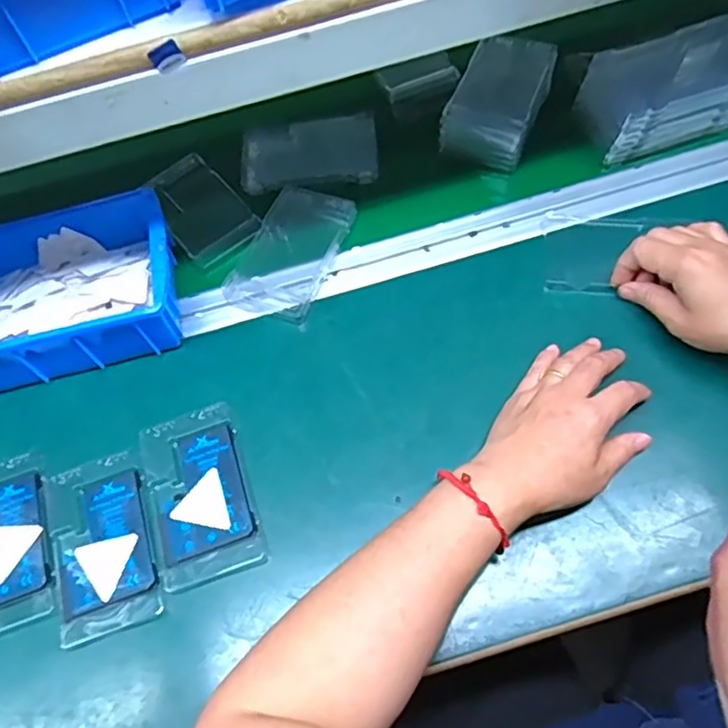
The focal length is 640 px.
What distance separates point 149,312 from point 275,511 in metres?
0.18

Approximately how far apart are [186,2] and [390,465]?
330mm

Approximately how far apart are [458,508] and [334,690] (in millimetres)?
127

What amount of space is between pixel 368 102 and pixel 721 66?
0.31 metres

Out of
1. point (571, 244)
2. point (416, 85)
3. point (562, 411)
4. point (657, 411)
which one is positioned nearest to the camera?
point (562, 411)

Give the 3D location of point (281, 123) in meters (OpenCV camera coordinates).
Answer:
(-0.080, -0.232, 0.614)

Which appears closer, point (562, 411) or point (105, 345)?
point (562, 411)

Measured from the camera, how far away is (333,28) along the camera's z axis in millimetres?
380

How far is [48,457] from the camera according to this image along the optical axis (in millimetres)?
493

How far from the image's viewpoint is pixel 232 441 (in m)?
0.49

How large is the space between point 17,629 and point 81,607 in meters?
0.05

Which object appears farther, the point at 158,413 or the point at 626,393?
the point at 158,413

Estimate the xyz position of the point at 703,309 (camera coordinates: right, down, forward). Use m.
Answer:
(0.238, -0.038, 0.446)

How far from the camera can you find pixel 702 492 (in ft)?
1.44

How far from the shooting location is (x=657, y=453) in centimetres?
45.3

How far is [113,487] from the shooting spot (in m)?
0.48

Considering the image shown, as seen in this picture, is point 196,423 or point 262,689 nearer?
point 262,689

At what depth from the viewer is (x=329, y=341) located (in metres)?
0.52

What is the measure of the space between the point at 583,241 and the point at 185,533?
0.40m

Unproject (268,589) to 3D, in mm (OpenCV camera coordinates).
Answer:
(-66, 157, 442)

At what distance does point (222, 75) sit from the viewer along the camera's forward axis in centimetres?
39.0

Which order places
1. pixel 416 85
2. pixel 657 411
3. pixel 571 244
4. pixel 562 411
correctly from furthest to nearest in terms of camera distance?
pixel 416 85 → pixel 571 244 → pixel 657 411 → pixel 562 411

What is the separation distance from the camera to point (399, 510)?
46.1 cm
